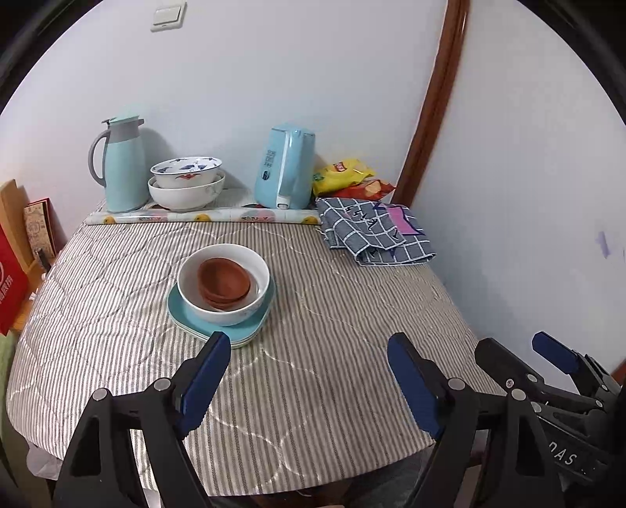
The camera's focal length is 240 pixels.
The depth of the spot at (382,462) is 8.6 inches.
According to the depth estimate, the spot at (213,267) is 12.2 inches from the camera.
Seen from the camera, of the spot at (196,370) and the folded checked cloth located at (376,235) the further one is the folded checked cloth located at (376,235).
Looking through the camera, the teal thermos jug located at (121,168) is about 15.5 inches away.
